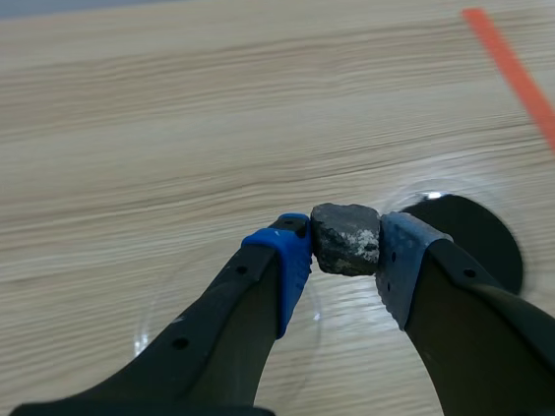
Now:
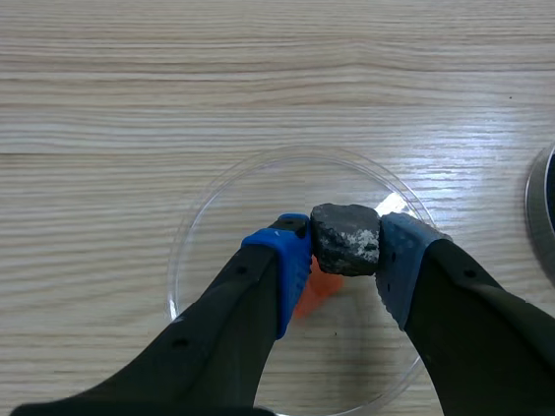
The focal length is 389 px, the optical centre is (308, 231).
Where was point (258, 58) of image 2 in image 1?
[188, 190]
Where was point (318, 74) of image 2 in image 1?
[229, 194]
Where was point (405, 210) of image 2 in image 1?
hidden
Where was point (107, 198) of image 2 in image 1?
[93, 296]
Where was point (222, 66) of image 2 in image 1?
[165, 198]
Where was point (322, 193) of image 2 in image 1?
hidden
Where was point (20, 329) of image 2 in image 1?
[35, 396]
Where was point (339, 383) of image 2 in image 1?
[260, 393]
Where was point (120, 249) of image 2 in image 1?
[104, 329]
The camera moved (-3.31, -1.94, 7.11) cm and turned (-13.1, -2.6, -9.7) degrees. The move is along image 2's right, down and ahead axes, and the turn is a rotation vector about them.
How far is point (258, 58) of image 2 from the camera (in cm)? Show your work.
In image 1: (188, 190)
Lens distortion: small
Without the rotation = (188, 190) rotated by (13.1, 2.6, 9.7) degrees = (217, 78)
Disparity in x = 217 - 258 = -41 px
Pixels from centre = 217 - 308 = -91 px
Depth = (focal length · move right - pixels from centre · move ahead) / disparity = (389 · (-3.31) - (-91) · 7.11) / (-41) = (-1287.59 - (-647.01)) / (-41) = -640.58 / (-41) = 15.6 cm
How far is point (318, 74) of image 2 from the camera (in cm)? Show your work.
In image 1: (229, 194)
Lens distortion: small
Without the rotation = (229, 194) rotated by (13.1, 2.6, 9.7) degrees = (259, 89)
Disparity in x = 259 - 318 = -59 px
Pixels from centre = 259 - 308 = -49 px
Depth = (focal length · move right - pixels from centre · move ahead) / disparity = (389 · (-3.31) - (-49) · 7.11) / (-59) = (-1287.59 - (-348.39)) / (-59) = -939.2 / (-59) = 15.9 cm
